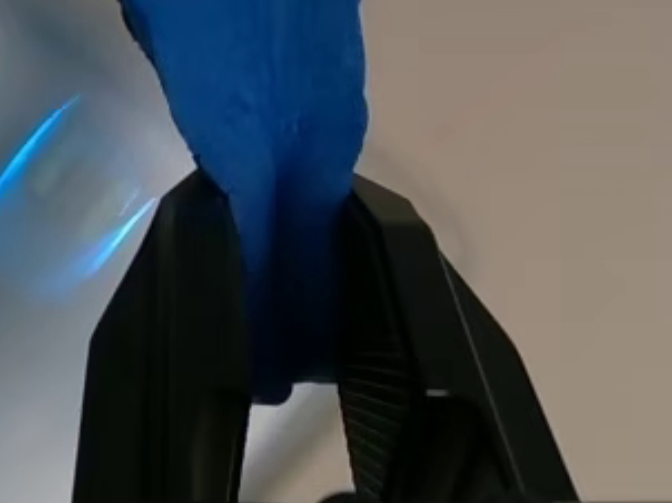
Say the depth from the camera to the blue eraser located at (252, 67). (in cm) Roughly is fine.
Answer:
12 centimetres
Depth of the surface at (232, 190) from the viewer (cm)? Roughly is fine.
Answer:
12 centimetres
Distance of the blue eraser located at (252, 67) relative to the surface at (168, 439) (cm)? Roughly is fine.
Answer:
6 centimetres
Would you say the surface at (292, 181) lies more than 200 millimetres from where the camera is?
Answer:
No
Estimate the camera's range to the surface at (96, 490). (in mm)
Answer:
79 millimetres
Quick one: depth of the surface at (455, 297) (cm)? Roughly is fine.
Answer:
11 centimetres
